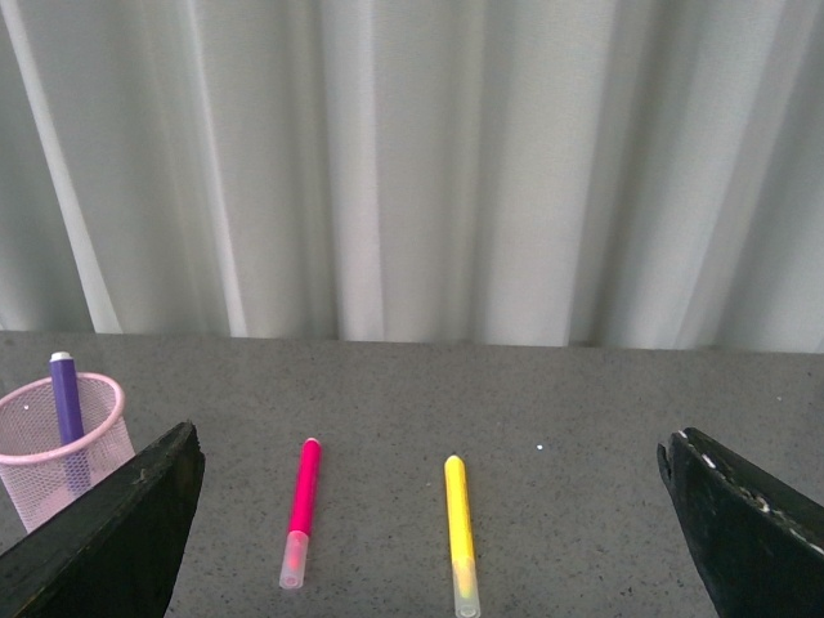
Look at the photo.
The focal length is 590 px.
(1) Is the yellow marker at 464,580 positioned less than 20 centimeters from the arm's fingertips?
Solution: no
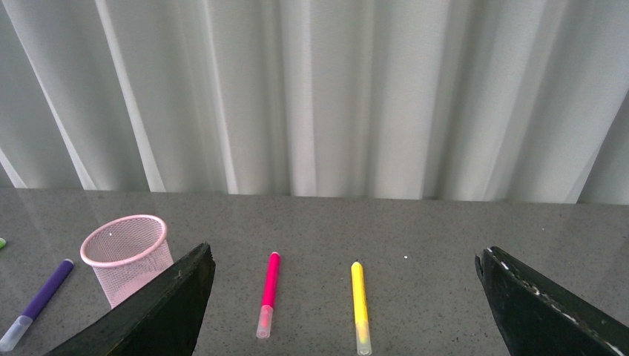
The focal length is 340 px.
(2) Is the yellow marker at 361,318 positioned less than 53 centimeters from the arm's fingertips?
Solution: yes
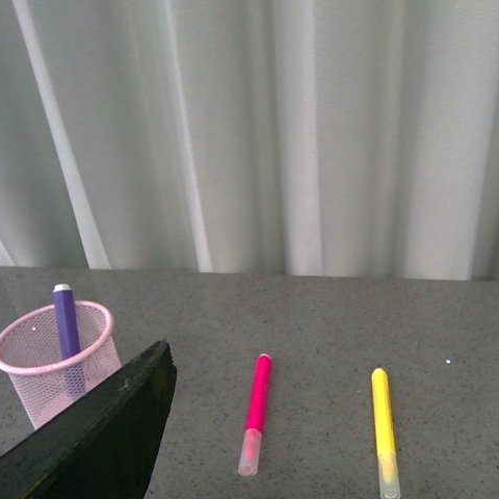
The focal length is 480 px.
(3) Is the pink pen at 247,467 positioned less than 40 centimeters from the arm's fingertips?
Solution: yes
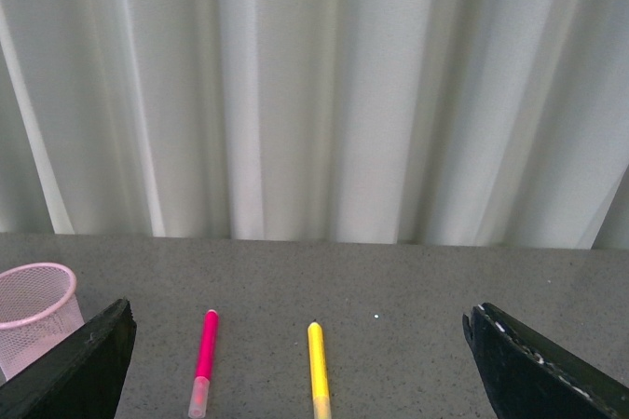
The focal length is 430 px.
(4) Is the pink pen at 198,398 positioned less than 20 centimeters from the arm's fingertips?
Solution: no
